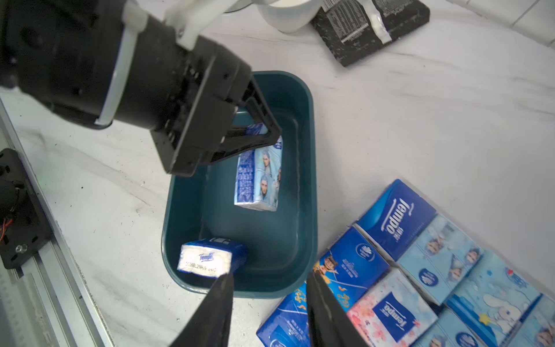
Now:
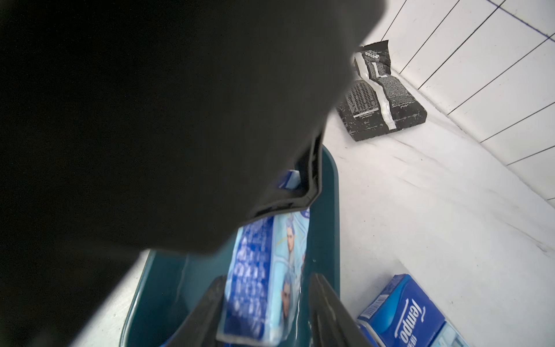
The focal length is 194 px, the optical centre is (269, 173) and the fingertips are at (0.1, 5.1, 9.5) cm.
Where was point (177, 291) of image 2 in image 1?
[201, 219]
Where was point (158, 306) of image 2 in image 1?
[187, 229]
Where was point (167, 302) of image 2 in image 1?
[194, 227]
